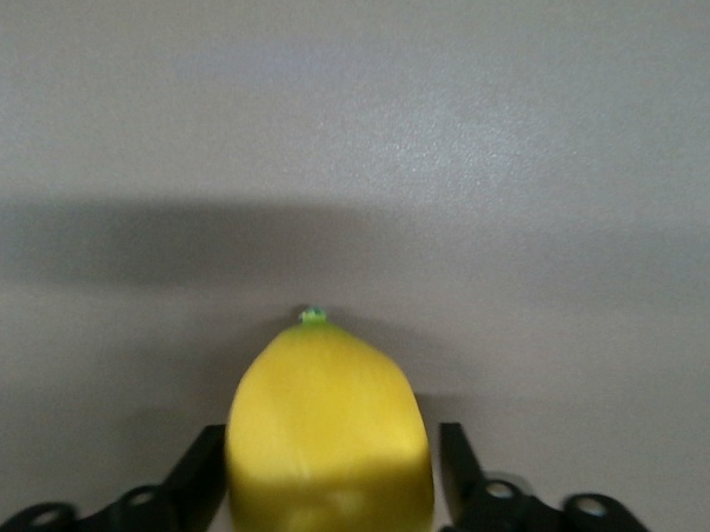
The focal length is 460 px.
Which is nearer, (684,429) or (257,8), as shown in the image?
(257,8)

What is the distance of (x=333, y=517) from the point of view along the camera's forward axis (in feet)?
0.355

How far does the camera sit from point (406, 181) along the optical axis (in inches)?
6.02

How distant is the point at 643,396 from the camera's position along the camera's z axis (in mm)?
170

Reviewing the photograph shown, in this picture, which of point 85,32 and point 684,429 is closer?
point 85,32

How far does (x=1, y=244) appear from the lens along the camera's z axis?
0.494 feet

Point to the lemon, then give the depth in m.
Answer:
(330, 436), 0.116 m

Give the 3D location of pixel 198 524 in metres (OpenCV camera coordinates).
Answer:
(-0.043, 0.071, 0.124)

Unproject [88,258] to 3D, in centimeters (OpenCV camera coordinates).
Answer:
(-8.9, -0.3, 15.2)

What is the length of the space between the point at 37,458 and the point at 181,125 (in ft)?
0.424

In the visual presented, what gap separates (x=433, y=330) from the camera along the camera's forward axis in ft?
0.531

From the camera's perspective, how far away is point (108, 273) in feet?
0.504

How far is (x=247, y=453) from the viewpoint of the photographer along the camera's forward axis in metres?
0.117

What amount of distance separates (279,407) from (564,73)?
13.8 centimetres

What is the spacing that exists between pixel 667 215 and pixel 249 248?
0.147 meters

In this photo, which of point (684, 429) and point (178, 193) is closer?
point (178, 193)

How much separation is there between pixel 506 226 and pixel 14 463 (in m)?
0.194

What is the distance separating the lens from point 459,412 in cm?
16.7
